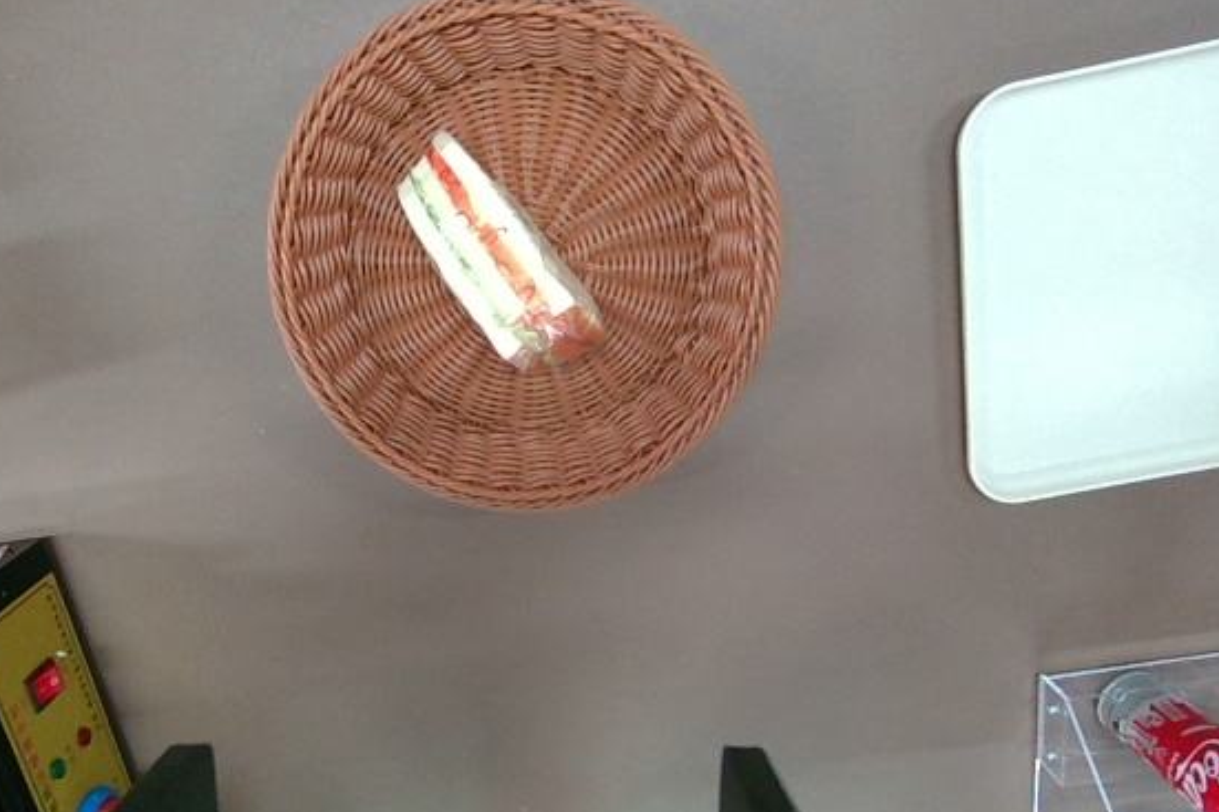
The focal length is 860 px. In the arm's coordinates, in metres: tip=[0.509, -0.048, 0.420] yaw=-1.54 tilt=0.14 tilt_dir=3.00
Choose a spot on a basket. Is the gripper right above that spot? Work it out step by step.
Basket: pixel (600, 118)
Where the gripper would land: (531, 374)
Error right in the image ≈ 0.043 m
Error up in the image ≈ 0.152 m
Image right, in the arm's axes = (cos(yaw), sin(yaw)) = (cos(-1.54), sin(-1.54)) = (0.031, -1.000)
Image up, in the arm's axes = (-sin(yaw), cos(yaw)) = (1.000, 0.031)
Move = error right * image right + error up * image up = 0.043 * (0.031, -1.000) + 0.152 * (1.000, 0.031) = (0.153, -0.038) m
Target = tip + move = (0.509, -0.048) + (0.153, -0.038) = (0.662, -0.086) m
Distance to move = sqrt(0.153^2 + (-0.038)^2) = 0.158 m
Lined up (within 0.02 m)? 0.158 >= 0.02, so no
